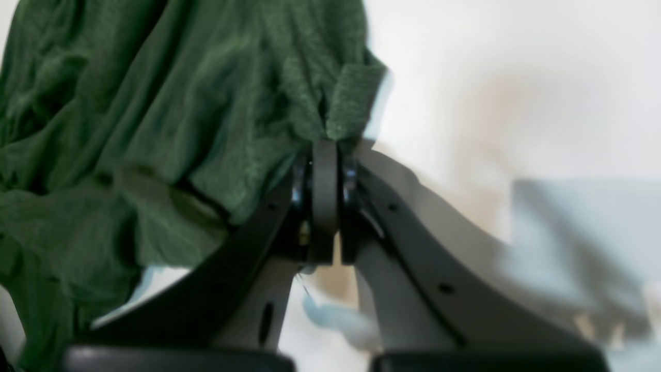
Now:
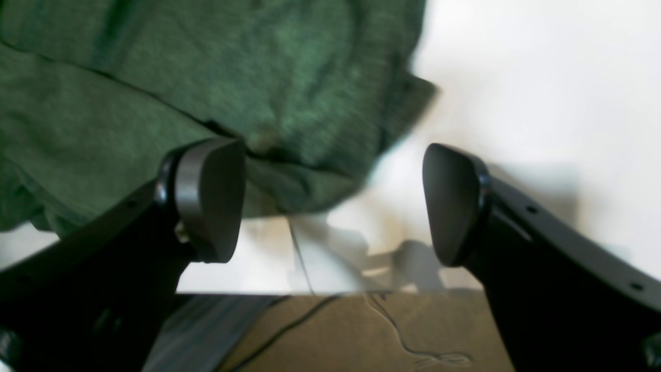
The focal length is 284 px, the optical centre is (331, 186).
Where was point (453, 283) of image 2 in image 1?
out of view
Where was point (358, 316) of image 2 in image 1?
out of view
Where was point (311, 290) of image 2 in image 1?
out of view
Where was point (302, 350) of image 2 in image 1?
out of view
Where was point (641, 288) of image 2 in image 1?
on the gripper
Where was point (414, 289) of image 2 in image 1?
out of view
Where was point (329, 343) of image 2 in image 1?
out of view
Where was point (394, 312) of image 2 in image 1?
out of view
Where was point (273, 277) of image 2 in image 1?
out of view
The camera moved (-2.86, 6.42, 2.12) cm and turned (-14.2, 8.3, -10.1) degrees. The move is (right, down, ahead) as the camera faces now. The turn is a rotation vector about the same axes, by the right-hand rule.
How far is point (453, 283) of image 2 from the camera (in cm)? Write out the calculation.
Match in image 1: out of view, so can't triangulate
Estimated depth ≈ 13.1 cm
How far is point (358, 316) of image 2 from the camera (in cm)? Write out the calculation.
Match in image 1: out of view, so can't triangulate
Estimated depth ≈ 100.5 cm
